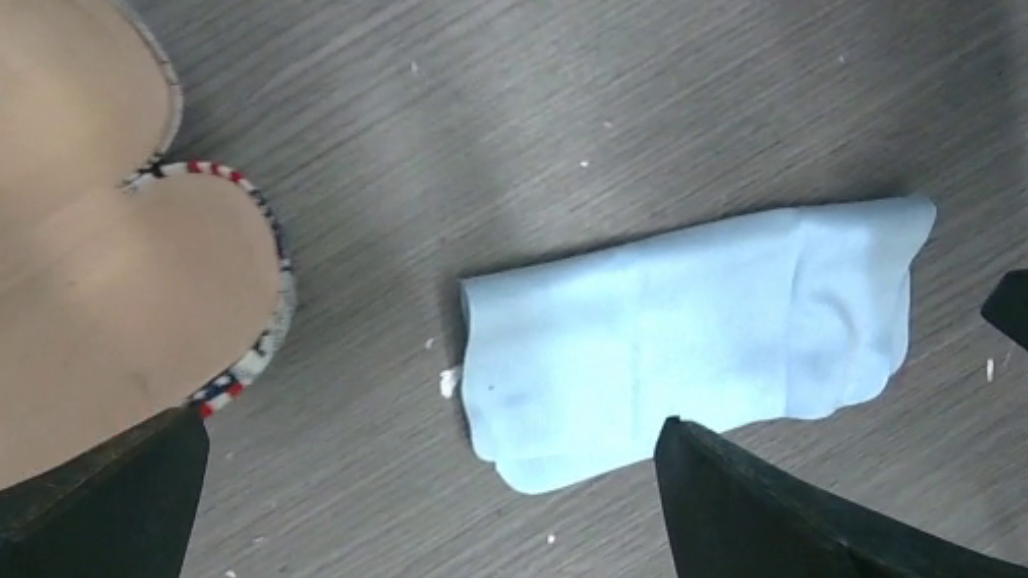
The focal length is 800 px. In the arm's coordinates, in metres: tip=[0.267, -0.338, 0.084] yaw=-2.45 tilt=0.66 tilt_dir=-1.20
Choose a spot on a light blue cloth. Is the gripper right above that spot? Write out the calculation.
Light blue cloth: at (758, 316)
Going straight down, the gripper lands at: (370, 338)
Error right in the image: about 0.114 m
Error up in the image: about 0.003 m
Image right, in the arm's axes = (cos(yaw), sin(yaw)) = (cos(-2.45), sin(-2.45)) = (-0.770, -0.638)
Image up, in the arm's axes = (-sin(yaw), cos(yaw)) = (0.638, -0.770)
Move = error right * image right + error up * image up = 0.114 * (-0.770, -0.638) + 0.003 * (0.638, -0.770) = (-0.086, -0.075) m
Goal = tip + move = (0.267, -0.338) + (-0.086, -0.075) = (0.181, -0.413) m
Distance to move = sqrt((-0.086)^2 + (-0.075)^2) = 0.114 m
Lined up (within 0.02 m)? 0.114 >= 0.02, so no
